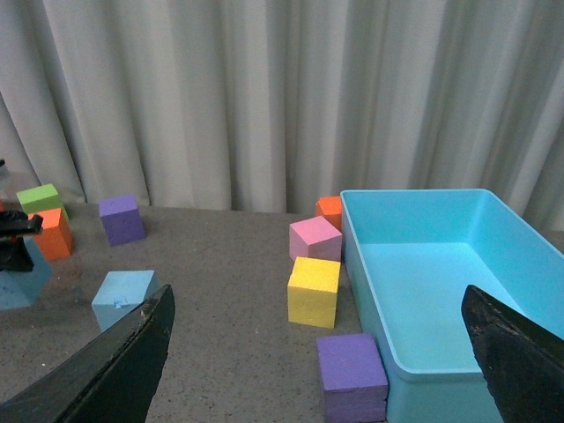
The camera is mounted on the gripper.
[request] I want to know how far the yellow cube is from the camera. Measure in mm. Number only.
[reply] 427
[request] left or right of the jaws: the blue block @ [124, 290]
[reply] left
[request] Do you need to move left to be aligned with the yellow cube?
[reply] No.
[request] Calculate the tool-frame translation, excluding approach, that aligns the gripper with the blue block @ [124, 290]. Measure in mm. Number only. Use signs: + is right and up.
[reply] [-197, -216]
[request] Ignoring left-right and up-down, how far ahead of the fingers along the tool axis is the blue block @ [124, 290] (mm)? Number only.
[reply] 240
